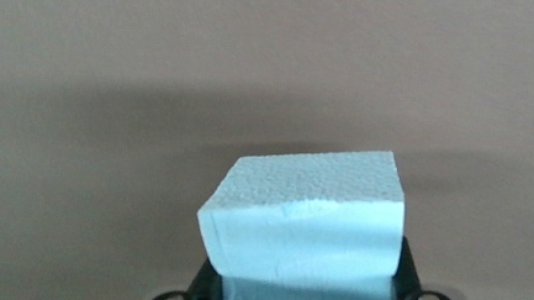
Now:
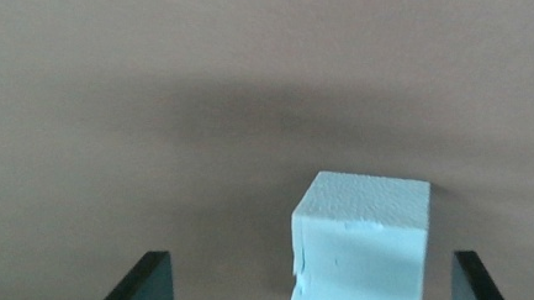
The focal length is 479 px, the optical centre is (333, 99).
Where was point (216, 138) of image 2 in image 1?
[112, 69]
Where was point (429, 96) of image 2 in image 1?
[336, 7]
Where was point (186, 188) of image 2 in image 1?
[83, 127]
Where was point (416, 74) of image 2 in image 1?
out of view
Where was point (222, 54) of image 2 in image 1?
out of view
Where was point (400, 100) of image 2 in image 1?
[307, 13]
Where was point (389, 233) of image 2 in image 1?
moved
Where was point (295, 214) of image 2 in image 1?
moved
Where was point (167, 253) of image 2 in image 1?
on the gripper
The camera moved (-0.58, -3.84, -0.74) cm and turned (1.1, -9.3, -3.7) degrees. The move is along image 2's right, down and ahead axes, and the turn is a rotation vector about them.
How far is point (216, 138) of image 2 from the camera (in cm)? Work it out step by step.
Match in image 1: (112, 69)
Lens distortion: small
Without the rotation = (112, 69) rotated by (-1.1, 9.3, 3.7) degrees = (203, 69)
Disparity in y = 69 − 138 = -69 px
Pixels from centre = 69 − 99 = -30 px
Depth = (focal length × move down − pixels from centre × move ahead) / disparity = (479 × (-3.84) − (-30) × (-0.74)) / (-69) = (-1839.36 − 22.2) / (-69) = -1861.56 / (-69) = 27.0 cm
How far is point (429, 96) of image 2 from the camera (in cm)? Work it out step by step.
Match in image 1: (336, 7)
Lens distortion: small
Without the rotation = (336, 7) rotated by (-1.1, 9.3, 3.7) degrees = (420, 18)
Disparity in y = 18 − 96 = -78 px
Pixels from centre = 18 − 99 = -81 px
Depth = (focal length × move down − pixels from centre × move ahead) / disparity = (479 × (-3.84) − (-81) × (-0.74)) / (-78) = (-1839.36 − 59.94) / (-78) = -1899.3 / (-78) = 24.3 cm
